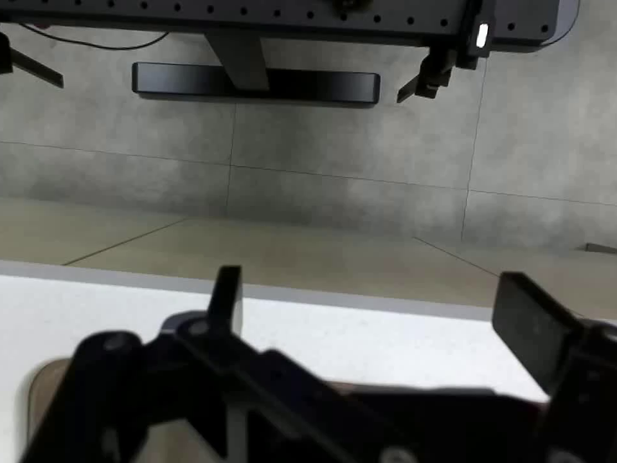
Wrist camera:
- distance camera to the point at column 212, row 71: 115.1 cm
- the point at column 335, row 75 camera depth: 114.7 cm
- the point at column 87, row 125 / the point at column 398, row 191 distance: 81.8 cm
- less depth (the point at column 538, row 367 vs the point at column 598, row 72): The point at column 538, row 367
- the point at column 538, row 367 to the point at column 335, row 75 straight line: 109.2 cm
